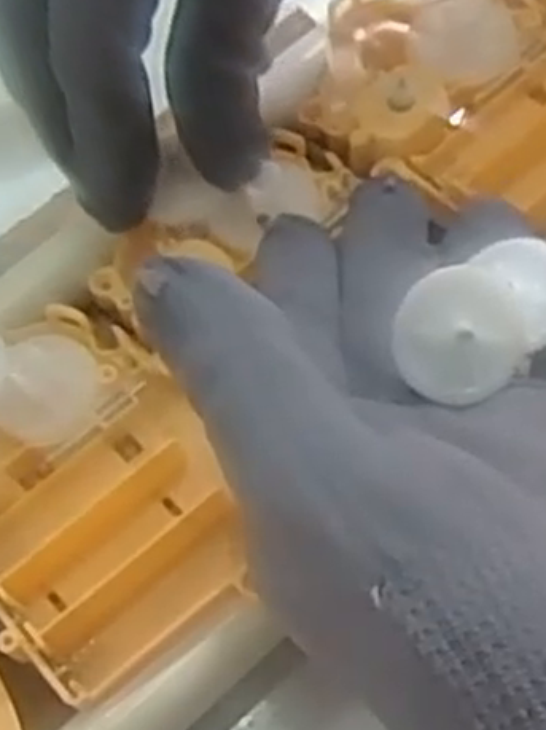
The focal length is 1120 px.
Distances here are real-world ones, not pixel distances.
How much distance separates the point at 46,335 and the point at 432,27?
0.418 feet

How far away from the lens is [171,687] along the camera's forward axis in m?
0.245

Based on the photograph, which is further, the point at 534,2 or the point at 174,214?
the point at 534,2

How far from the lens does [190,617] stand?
247mm

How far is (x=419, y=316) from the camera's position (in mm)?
230

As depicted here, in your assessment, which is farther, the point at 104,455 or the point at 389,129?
the point at 389,129

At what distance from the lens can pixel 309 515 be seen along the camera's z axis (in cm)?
17.6

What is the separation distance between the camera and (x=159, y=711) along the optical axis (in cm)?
24.4

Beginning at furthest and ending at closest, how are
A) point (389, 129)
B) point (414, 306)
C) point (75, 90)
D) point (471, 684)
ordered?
point (389, 129), point (75, 90), point (414, 306), point (471, 684)

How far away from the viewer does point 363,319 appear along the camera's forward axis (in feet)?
0.828

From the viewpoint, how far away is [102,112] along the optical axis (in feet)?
0.880

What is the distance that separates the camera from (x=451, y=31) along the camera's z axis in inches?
12.24

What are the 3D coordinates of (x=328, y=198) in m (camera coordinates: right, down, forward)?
(0.014, -0.041, 0.300)

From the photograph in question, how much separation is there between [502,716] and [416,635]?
0.017m

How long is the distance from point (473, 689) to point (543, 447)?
6.4cm

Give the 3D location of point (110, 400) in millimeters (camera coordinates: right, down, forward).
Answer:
(-39, 9, 268)

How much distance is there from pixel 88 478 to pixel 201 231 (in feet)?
0.223

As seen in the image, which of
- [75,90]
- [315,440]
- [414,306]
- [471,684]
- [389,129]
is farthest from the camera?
[389,129]

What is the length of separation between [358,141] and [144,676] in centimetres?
14.5

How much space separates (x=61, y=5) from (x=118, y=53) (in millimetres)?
15

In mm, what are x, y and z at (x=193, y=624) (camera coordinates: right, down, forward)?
(-18, 58, 247)

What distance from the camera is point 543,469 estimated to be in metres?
0.201

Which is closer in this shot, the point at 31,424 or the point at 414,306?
the point at 414,306
